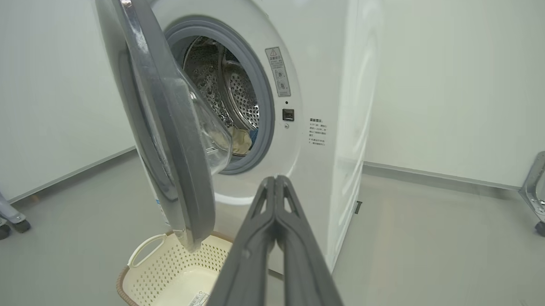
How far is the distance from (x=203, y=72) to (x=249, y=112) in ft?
0.608

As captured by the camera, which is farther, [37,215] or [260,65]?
[37,215]

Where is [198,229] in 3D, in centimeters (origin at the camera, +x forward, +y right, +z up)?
(27.9, -8.9, -9.3)

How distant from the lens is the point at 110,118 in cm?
130.0

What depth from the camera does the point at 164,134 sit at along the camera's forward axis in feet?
0.699

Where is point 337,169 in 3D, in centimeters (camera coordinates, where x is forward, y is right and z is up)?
(41.6, 11.8, -3.1)

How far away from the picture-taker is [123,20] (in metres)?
0.193

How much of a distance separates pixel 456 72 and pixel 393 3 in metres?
0.327

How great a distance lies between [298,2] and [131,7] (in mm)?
218

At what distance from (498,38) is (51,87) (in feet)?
5.801

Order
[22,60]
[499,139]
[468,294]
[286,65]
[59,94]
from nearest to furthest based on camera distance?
[286,65]
[468,294]
[499,139]
[22,60]
[59,94]

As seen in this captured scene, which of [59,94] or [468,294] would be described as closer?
[468,294]

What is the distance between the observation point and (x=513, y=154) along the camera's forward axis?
808mm

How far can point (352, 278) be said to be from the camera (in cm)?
62.7

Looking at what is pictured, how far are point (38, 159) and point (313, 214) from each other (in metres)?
1.294

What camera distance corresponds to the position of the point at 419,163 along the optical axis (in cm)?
95.6

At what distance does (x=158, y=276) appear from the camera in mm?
611

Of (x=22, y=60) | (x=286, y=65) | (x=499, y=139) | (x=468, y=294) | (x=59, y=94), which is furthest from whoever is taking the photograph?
(x=59, y=94)

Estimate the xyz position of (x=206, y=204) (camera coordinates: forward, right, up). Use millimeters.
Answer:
(272, -78, -61)

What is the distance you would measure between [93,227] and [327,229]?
0.913 metres

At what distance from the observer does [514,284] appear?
57.3 cm

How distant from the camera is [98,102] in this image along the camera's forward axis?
123.1cm

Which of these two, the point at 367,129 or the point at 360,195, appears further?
the point at 360,195
